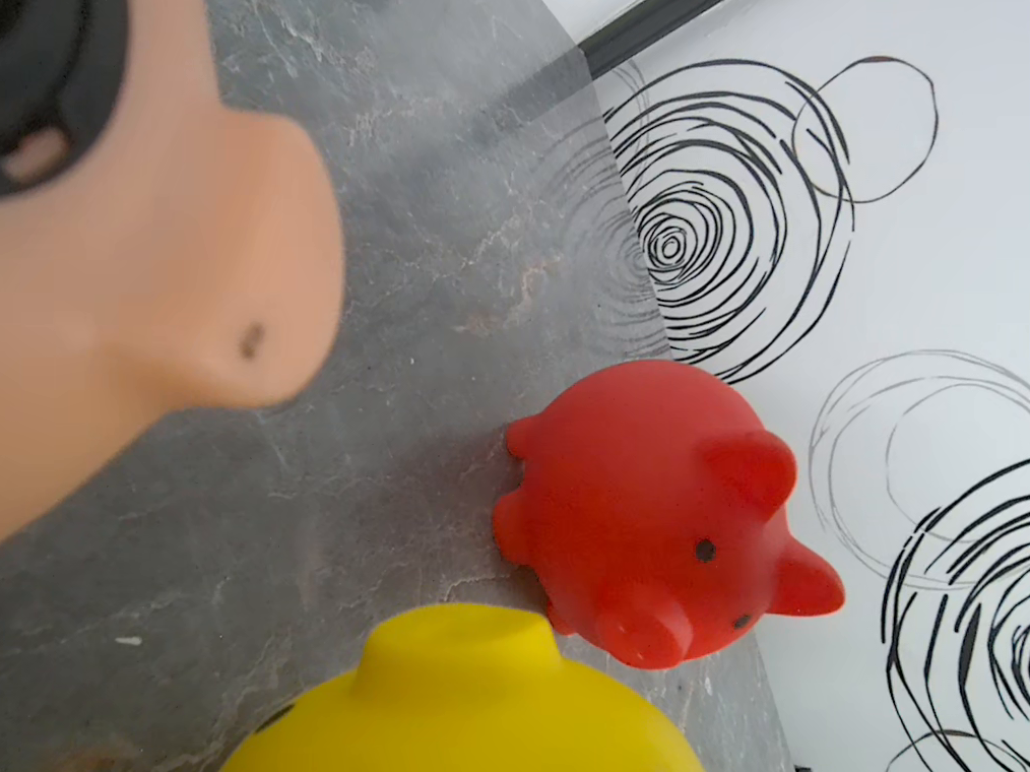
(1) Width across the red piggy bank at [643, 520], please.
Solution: ~102 mm.
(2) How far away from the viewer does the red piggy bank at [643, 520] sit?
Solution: ~235 mm.
